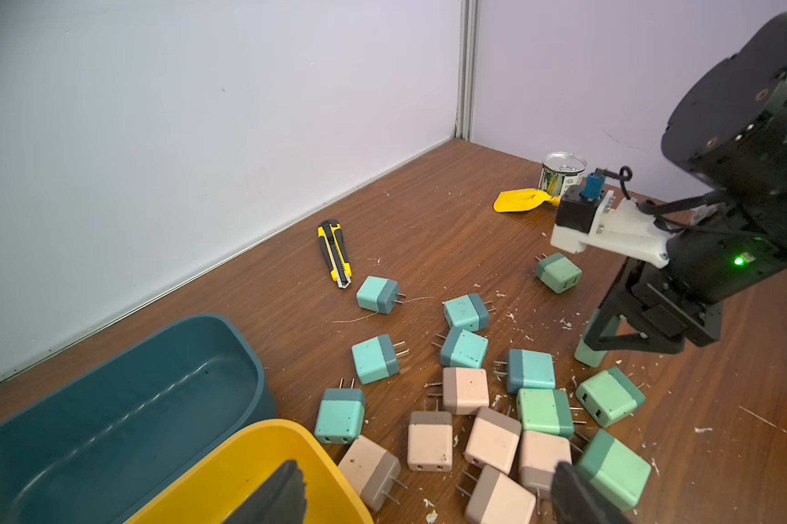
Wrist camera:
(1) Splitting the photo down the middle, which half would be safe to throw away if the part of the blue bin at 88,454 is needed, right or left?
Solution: Right
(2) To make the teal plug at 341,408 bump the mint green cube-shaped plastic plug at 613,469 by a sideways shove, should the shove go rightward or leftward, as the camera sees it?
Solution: Rightward
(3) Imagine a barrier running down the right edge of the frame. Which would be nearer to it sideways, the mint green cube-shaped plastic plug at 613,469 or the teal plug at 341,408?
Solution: The mint green cube-shaped plastic plug
